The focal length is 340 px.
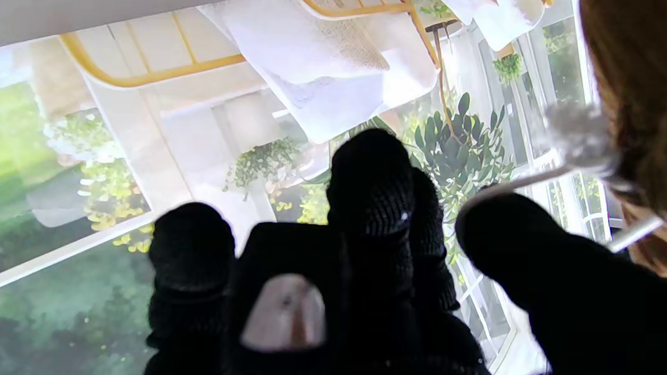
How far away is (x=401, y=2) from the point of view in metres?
0.550

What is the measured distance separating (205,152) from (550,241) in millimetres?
408

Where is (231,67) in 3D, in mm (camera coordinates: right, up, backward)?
(-128, 151, -431)

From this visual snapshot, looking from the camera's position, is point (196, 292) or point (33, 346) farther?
point (33, 346)

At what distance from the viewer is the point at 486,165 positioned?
70.4 centimetres

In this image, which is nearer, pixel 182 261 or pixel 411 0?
pixel 182 261

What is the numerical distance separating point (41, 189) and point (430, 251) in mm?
413

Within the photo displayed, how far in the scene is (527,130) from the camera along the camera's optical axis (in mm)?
760

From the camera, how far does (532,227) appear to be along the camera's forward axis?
3.07 inches

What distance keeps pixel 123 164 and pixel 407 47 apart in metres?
0.450

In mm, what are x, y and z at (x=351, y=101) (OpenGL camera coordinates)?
(27, 130, -513)

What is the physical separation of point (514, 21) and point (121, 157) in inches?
29.53

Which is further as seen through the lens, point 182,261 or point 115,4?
point 115,4

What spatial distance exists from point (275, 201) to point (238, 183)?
0.057m

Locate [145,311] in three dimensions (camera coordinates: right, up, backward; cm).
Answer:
(-22.0, -14.5, -39.2)

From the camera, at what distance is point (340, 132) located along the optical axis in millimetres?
509

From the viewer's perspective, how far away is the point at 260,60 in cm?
44.4

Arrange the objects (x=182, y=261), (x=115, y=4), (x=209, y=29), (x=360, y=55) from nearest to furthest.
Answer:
(x=182, y=261) < (x=115, y=4) < (x=209, y=29) < (x=360, y=55)

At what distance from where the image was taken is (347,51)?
50.3 centimetres

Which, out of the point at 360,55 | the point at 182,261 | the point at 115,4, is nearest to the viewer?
the point at 182,261

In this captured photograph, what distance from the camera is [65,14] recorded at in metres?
0.311

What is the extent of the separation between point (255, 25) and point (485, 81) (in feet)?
1.540

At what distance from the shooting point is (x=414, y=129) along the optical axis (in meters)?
0.603
